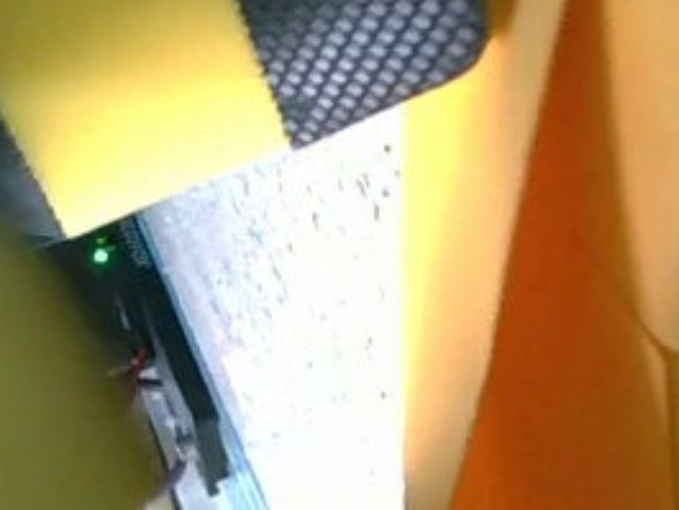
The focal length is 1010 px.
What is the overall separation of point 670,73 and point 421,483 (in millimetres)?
48

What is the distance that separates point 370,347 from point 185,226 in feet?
0.53

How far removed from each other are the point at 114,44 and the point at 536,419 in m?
0.04

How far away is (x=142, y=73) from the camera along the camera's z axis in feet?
0.20

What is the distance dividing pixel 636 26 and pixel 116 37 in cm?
3.0

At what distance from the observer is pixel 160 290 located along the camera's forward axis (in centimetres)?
42.5

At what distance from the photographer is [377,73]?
64mm

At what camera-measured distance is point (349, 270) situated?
0.471 feet

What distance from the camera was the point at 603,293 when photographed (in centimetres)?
6.9

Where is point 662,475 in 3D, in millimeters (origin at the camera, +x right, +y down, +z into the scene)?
(23, 16, 71)

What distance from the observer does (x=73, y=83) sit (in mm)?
61

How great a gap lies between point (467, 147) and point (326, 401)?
0.398 ft

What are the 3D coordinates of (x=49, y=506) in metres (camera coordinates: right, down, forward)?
(-0.011, 0.009, 0.038)

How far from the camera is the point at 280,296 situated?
0.20 metres

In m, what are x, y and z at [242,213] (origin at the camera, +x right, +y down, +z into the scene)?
(-0.020, -0.009, 0.208)

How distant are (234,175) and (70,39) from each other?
14.3 centimetres

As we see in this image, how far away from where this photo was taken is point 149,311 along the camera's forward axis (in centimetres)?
43.4

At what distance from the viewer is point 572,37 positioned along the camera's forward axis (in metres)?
0.06
